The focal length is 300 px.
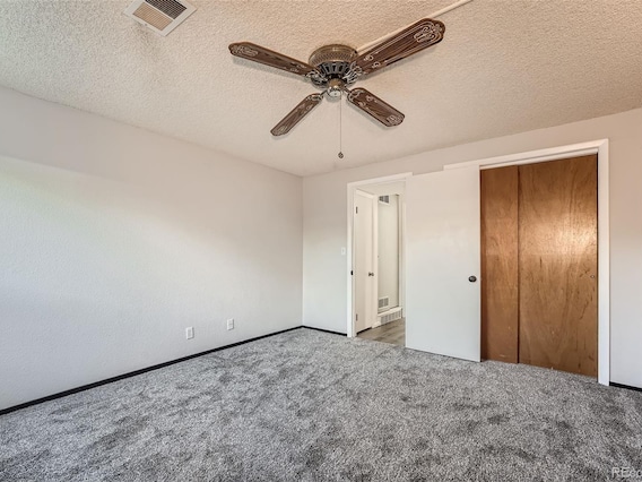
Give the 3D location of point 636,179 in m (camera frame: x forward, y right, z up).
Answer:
(2.54, 2.67, 0.52)

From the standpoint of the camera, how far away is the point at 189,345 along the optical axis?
3.36 metres

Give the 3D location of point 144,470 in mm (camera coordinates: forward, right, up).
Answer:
(1654, -961, -1244)

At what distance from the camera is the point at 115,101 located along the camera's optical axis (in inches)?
97.9

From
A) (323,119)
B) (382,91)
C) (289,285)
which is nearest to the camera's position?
(382,91)

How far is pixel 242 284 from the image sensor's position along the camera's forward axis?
3.92m

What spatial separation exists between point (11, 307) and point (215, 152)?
233 centimetres

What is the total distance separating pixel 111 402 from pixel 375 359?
2437 mm

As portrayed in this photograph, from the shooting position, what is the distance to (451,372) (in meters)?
2.93

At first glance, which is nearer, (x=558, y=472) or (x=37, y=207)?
(x=558, y=472)

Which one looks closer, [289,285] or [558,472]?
[558,472]

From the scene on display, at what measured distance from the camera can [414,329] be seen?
3.63 m

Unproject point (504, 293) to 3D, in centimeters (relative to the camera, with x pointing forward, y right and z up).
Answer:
(322, 196, -56)

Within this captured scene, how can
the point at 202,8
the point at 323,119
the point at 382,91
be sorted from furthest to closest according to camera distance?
the point at 323,119, the point at 382,91, the point at 202,8

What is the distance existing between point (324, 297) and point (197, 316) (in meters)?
1.82

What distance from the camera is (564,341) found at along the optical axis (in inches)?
115

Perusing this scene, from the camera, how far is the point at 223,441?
1894 millimetres

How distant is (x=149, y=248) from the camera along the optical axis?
3.06 metres

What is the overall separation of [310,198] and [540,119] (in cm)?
302

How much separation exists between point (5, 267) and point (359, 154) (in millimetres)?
3432

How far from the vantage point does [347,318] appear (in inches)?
168

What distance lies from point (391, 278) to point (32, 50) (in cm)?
518

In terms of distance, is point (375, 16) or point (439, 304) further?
point (439, 304)
